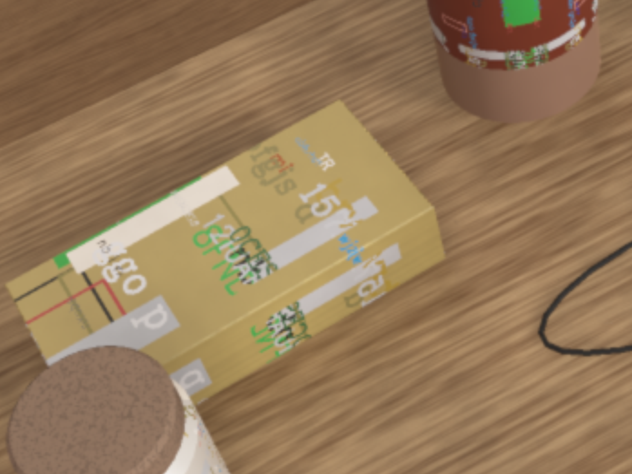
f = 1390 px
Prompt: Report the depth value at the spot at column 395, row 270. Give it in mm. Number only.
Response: 674

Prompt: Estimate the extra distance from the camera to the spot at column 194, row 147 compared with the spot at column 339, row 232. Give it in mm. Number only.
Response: 113

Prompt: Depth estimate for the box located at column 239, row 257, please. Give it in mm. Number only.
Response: 661

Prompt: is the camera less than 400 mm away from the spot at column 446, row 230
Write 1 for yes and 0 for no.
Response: 0

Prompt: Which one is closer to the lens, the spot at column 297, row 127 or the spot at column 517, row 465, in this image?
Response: spot at column 517, row 465

